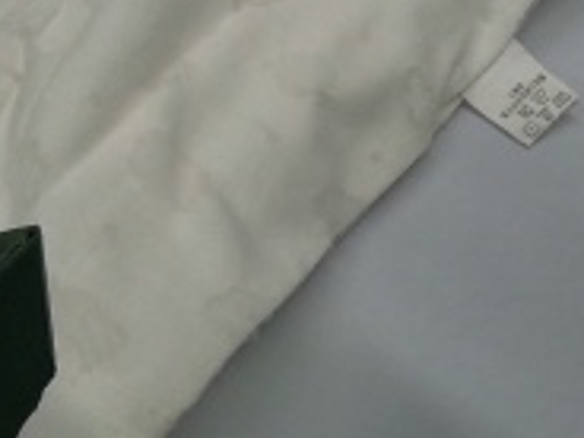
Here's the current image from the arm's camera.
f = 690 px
Give the depth of the point at (369, 217) relative to the camera.
1: 75.4 centimeters 2: 16.1 centimeters 3: 34.8 centimeters 4: 163.2 centimeters
2: 16.1 centimeters
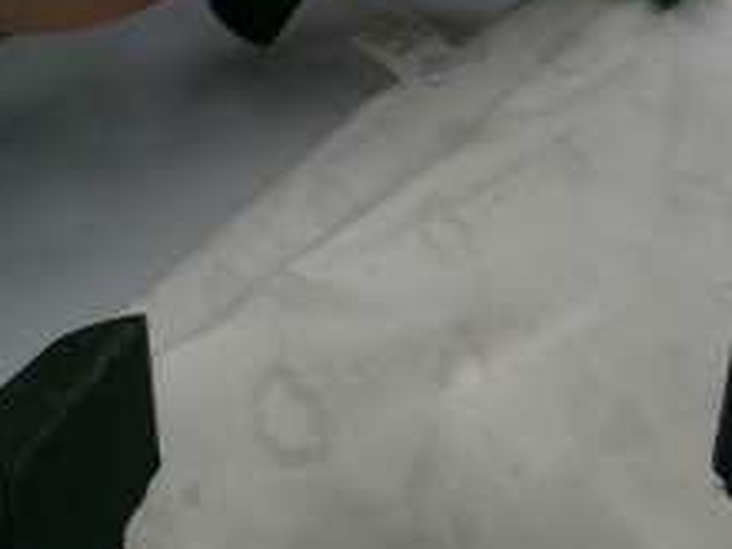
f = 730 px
Give the depth of the point at (267, 114) relative to the camera.
1: 22.6 centimeters 2: 11.9 centimeters
1: 22.6 centimeters
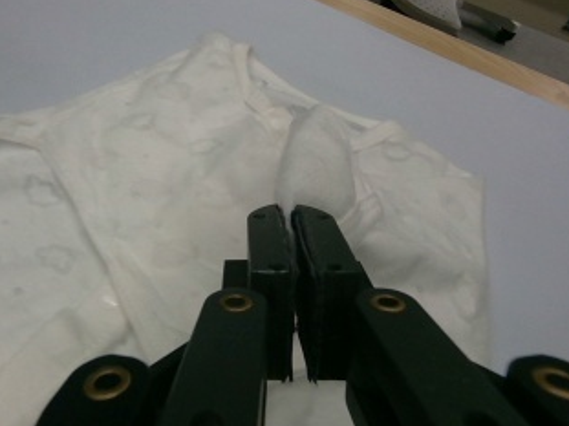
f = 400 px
Give the depth of the point at (42, 37) relative to the camera.
1: 24.4 centimeters 2: 62.3 centimeters 3: 39.0 centimeters
1: 24.4 centimeters
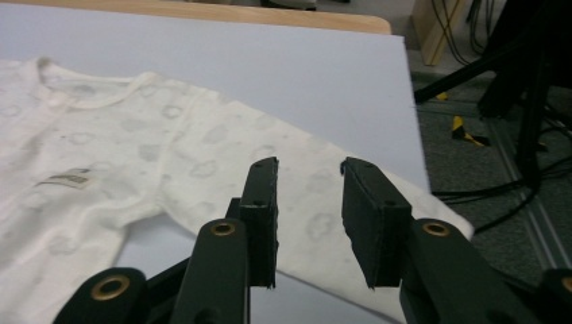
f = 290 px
Give the depth of the point at (286, 212) relative to the camera.
1: 17.5 centimeters 2: 10.3 centimeters 3: 29.7 centimeters 4: 6.0 centimeters
1: 17.5 centimeters
